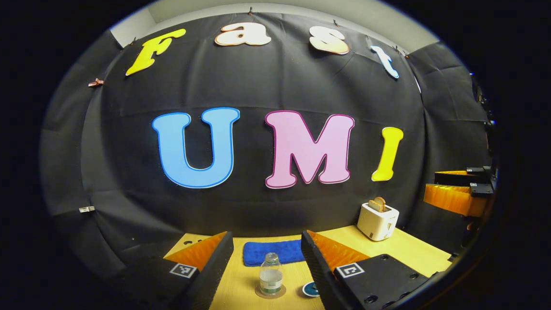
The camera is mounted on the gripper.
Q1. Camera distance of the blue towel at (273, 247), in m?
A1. Approximately 0.521m.

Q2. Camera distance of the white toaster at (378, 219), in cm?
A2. Approximately 49.6cm.

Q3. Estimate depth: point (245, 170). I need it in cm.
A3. Approximately 50.4cm.

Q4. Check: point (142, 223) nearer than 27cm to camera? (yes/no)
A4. No.

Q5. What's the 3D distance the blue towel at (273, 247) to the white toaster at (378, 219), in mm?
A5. Approximately 470mm.

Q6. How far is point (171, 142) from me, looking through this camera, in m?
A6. Approximately 0.447m.

